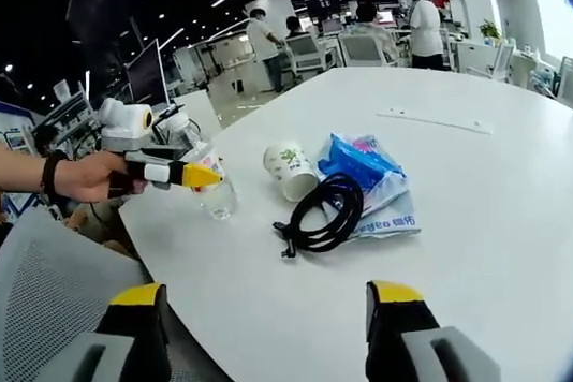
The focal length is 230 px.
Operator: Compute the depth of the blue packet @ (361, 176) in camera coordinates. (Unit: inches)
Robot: Roughly 11.1 in
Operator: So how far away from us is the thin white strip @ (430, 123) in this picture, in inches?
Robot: Roughly 15.1 in
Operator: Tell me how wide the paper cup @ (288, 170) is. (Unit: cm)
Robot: Roughly 5.6 cm
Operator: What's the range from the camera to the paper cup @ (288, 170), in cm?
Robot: Roughly 31.1 cm
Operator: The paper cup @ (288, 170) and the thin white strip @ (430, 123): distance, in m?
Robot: Roughly 0.358 m
